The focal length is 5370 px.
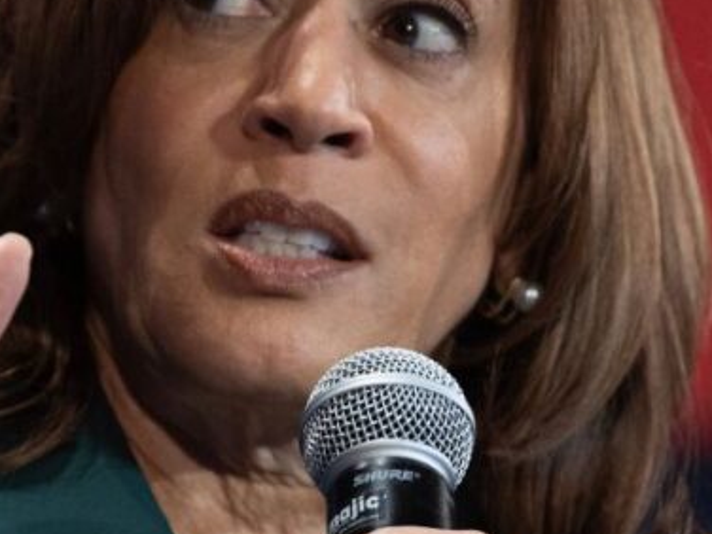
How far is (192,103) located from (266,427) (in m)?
0.26

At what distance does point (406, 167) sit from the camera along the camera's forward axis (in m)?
4.07

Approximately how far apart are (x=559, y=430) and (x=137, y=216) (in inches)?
20.4

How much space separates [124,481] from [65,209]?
1.05 ft

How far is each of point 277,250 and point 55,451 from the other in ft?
0.81

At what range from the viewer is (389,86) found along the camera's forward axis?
410 centimetres

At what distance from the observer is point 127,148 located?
4115mm

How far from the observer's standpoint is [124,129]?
163 inches

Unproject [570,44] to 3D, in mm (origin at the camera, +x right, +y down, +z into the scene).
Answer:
(173, -179, 4319)

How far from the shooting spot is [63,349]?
4216 mm

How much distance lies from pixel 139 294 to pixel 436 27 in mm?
337

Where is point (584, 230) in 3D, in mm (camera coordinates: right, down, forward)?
(186, -30, 4375)

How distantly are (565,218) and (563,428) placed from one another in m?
0.18

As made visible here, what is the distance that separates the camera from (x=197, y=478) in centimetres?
421

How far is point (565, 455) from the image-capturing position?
4516mm

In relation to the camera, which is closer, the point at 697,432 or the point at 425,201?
the point at 425,201

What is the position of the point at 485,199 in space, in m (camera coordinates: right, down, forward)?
(0.10, -0.05, 4.28)

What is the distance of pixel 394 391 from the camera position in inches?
122

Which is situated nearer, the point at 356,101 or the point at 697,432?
the point at 356,101

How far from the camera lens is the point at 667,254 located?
15.0 feet
